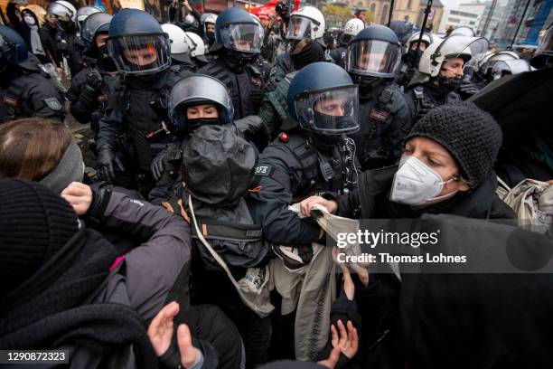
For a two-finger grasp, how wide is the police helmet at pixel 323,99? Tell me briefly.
Looks like 25.0 cm.
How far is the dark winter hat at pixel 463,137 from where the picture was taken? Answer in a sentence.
It's about 75.4 cm away.
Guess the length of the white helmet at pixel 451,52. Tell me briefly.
close to 41.9 cm
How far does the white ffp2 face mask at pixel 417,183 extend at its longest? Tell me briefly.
15.9 cm or so.
